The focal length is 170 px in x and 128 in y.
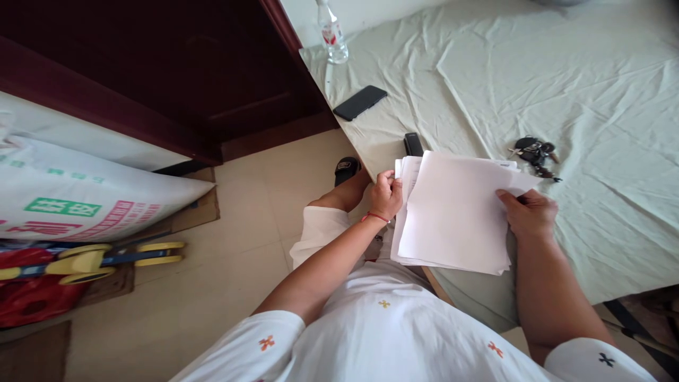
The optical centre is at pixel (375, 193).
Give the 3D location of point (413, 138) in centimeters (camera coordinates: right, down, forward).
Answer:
(9.0, -17.1, 39.1)

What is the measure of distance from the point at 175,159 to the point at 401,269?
5.121ft

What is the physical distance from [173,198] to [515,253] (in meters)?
1.65

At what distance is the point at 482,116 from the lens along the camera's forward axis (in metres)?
0.44

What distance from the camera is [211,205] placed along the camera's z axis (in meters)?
1.11

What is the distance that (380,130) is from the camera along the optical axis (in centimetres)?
45.9

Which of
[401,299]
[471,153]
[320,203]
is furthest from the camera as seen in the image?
[320,203]

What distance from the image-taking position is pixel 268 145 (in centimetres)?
126.5

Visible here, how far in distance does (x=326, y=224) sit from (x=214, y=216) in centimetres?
107.2

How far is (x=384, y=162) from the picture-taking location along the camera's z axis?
42.5cm

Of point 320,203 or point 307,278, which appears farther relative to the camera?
point 320,203

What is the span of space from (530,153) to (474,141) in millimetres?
127

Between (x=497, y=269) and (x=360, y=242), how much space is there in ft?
0.88

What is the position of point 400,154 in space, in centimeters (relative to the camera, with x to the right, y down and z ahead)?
(6.6, -13.4, 43.1)

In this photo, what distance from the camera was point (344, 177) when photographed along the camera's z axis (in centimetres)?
97.3

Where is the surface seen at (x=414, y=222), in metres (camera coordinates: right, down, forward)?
(0.081, 0.077, 0.342)

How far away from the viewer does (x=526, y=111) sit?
0.43 m

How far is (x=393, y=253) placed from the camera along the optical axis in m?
0.34

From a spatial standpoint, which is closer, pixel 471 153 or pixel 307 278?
pixel 307 278

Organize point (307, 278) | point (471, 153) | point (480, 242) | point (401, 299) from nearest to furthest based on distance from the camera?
1. point (401, 299)
2. point (307, 278)
3. point (480, 242)
4. point (471, 153)

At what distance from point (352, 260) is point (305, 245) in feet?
0.79

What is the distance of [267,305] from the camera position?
0.778 ft
